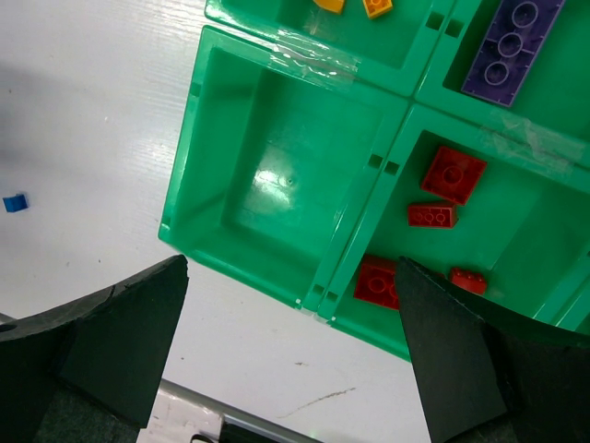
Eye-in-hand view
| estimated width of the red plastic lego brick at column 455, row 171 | 3.2 cm. |
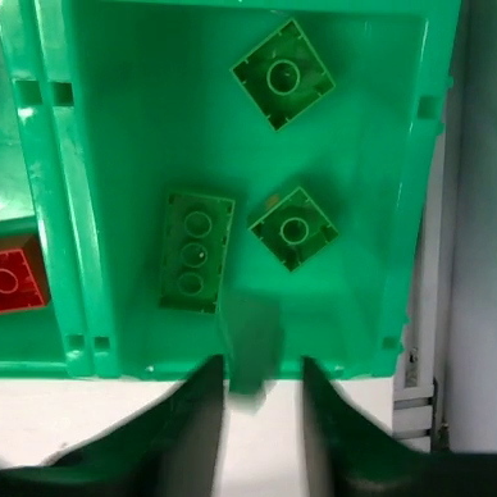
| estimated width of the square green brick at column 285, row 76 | 3.1 cm. |
